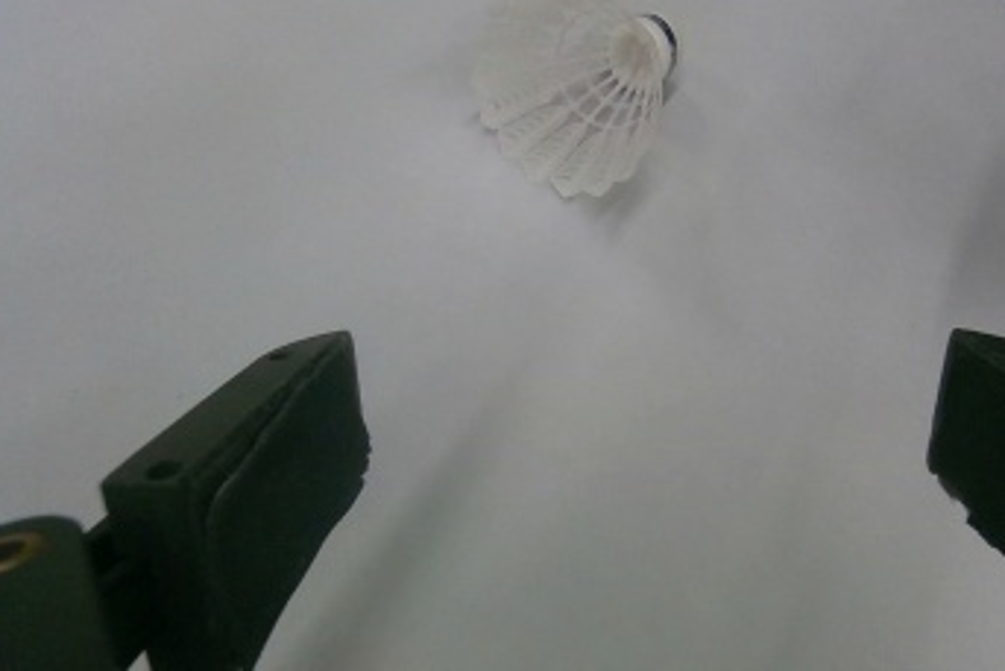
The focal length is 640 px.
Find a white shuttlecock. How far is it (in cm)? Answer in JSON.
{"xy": [575, 62], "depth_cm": 24.0}
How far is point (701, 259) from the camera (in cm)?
21.7
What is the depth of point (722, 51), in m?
0.268
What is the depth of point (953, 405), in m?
0.080
